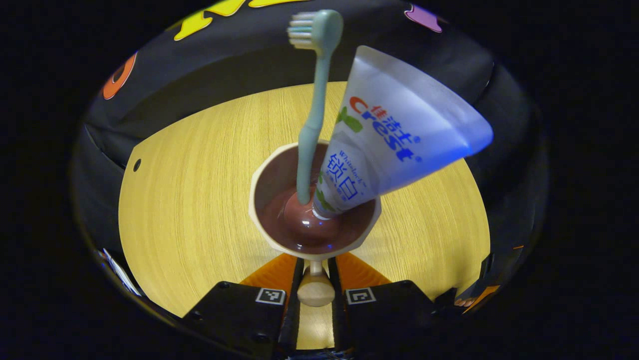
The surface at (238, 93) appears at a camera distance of 33.9 cm.
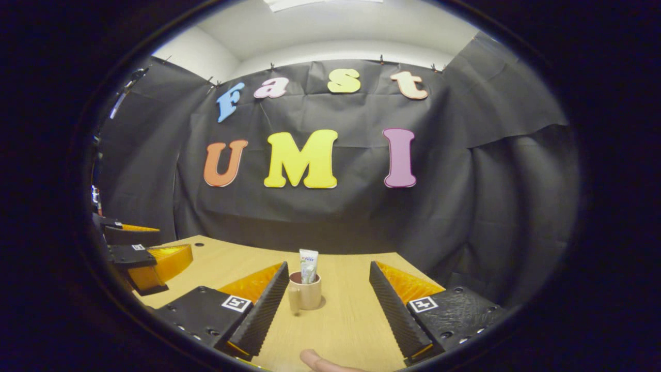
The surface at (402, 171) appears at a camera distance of 66.3 cm.
